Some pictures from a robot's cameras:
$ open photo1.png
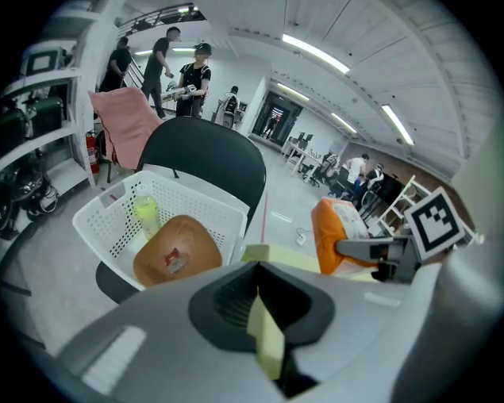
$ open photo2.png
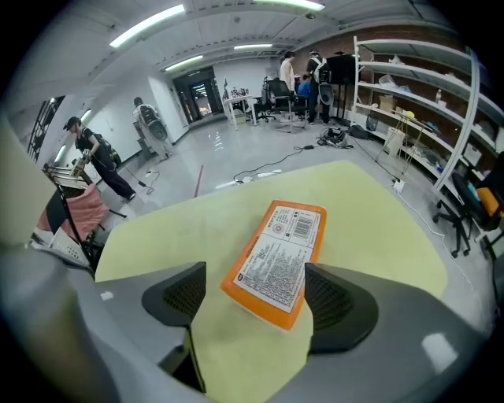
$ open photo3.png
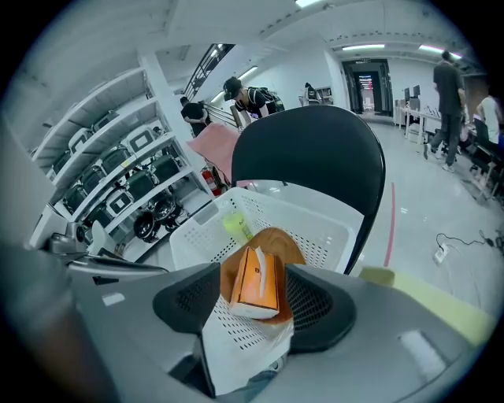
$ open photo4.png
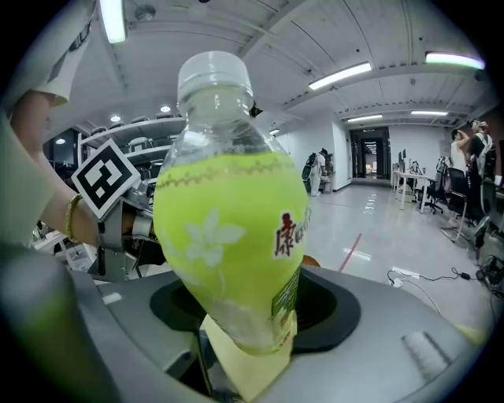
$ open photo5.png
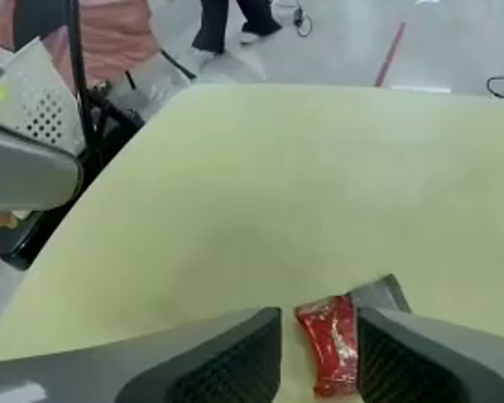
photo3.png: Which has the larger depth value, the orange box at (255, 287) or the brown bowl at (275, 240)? brown bowl
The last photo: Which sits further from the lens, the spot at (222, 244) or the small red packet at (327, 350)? spot at (222, 244)
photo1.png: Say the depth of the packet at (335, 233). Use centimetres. 18
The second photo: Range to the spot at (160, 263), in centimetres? 21
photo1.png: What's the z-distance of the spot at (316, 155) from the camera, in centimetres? 292
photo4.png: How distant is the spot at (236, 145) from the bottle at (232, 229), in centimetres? 4
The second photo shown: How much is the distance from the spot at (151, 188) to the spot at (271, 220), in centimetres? 194
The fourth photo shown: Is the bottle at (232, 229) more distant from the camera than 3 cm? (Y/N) Y
